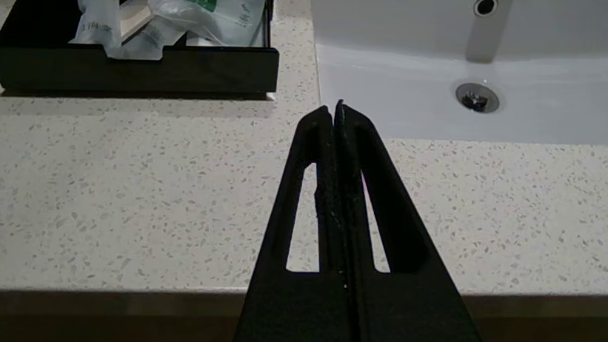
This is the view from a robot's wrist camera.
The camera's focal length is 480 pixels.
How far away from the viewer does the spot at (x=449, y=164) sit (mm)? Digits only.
368
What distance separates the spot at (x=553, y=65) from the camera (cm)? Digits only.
68.7
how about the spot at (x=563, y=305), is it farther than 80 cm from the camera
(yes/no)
No.
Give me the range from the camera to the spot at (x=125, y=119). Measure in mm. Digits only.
365
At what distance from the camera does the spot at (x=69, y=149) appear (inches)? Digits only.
13.5
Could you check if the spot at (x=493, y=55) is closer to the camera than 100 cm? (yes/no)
Yes.
